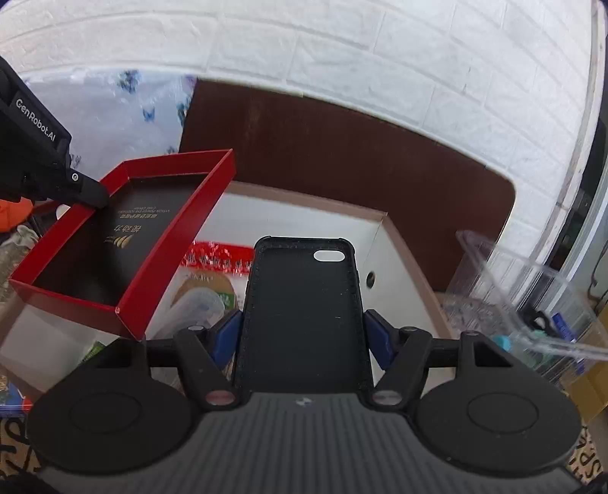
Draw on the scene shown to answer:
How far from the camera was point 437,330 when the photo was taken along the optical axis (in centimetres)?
19.6

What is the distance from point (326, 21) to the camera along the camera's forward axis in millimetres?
274

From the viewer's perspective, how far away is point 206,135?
305mm

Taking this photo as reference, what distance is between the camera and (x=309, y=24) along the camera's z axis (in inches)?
10.83

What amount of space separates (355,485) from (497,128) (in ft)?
1.643

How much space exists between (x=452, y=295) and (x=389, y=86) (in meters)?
0.321

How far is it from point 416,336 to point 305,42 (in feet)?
1.153

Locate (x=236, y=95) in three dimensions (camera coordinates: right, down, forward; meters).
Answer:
(-0.079, -0.174, 0.287)

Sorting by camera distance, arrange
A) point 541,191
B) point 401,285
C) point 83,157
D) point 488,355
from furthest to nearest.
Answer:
point 541,191 > point 83,157 > point 401,285 > point 488,355

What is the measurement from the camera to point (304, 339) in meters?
0.119

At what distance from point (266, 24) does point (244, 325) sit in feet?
1.138

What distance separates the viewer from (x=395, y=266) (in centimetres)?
28.4

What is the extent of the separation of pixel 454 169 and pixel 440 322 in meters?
0.240

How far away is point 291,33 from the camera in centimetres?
28.0

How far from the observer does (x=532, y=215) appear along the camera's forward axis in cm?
44.0

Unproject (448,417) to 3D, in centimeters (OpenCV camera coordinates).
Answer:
(3.0, 3.5, 4.5)

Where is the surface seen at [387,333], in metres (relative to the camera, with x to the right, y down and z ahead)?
(0.031, 0.033, 0.100)

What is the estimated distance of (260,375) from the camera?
0.349ft

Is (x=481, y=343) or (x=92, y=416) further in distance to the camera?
(x=481, y=343)

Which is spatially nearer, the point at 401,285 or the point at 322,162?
the point at 401,285

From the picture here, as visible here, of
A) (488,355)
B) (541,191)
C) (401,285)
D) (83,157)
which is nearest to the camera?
(488,355)

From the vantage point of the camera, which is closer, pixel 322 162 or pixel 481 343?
pixel 481 343

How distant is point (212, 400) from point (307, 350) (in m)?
0.065
